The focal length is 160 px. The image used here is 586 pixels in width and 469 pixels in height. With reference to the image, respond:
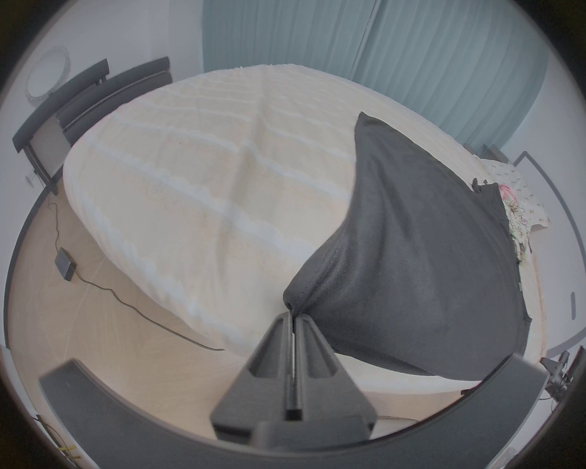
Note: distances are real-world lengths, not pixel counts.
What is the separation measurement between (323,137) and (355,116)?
0.608 ft

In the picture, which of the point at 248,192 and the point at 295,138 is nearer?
the point at 248,192

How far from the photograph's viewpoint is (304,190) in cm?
14.6

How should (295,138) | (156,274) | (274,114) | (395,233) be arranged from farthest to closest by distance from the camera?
(274,114), (295,138), (395,233), (156,274)

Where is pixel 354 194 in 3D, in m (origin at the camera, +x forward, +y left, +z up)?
(0.150, -0.062, 0.040)

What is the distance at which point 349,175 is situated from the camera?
17.0 cm

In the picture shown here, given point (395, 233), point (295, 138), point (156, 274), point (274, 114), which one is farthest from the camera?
point (274, 114)

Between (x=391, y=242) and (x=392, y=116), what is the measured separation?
0.546m

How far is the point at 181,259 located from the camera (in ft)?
0.323

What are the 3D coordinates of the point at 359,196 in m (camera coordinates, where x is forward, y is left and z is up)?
(0.147, -0.066, 0.037)

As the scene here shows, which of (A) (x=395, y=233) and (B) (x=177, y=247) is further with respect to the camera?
(A) (x=395, y=233)

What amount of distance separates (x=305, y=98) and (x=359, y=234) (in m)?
0.366

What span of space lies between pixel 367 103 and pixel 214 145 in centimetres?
56.6

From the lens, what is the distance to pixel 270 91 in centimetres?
28.9

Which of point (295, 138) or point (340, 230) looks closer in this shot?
point (340, 230)

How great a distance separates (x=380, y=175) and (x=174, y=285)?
0.232 metres

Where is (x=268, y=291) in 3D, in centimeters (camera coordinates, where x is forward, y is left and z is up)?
(9.9, 1.6, -3.7)

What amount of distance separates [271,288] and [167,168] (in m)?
0.158

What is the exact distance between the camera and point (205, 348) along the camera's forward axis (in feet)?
1.245

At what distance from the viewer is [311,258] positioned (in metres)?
0.112

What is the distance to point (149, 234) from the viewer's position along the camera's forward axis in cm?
10.1

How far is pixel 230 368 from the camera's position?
0.371 metres

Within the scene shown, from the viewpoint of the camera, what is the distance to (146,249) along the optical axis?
9.8 cm
